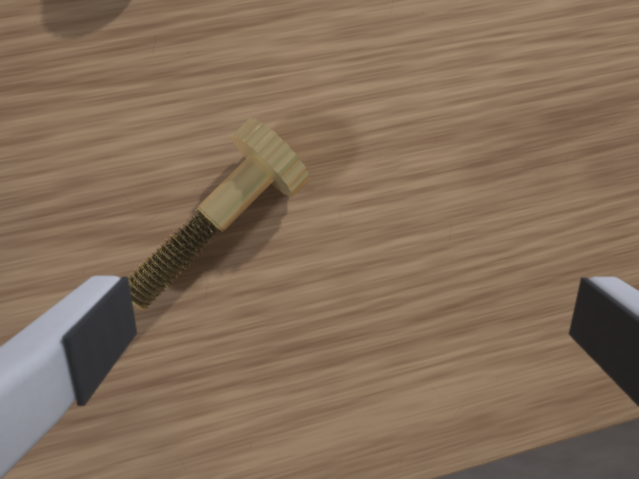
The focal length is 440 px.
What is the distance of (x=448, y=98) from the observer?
0.292m

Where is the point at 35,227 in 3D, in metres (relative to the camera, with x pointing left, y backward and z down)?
(0.166, -0.260, -0.007)

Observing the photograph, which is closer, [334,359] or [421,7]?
[334,359]

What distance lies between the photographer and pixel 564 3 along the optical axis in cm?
30.7

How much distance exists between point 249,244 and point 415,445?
6.21 inches

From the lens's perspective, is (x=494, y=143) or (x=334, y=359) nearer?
(x=334, y=359)

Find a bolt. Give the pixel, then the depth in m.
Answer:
[222, 207], 0.238 m

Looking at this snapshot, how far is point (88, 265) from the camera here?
261 millimetres

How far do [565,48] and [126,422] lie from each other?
0.368 m

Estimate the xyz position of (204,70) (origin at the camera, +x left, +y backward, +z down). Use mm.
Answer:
(72, -279, -106)

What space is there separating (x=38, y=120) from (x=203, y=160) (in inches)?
3.92

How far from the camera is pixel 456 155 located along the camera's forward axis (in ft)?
0.948

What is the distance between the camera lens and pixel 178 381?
0.851 feet

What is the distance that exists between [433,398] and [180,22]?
0.283 m

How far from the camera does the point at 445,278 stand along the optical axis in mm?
280

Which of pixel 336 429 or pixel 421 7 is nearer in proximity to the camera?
pixel 336 429

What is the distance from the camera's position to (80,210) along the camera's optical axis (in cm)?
26.3

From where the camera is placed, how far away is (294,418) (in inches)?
10.37
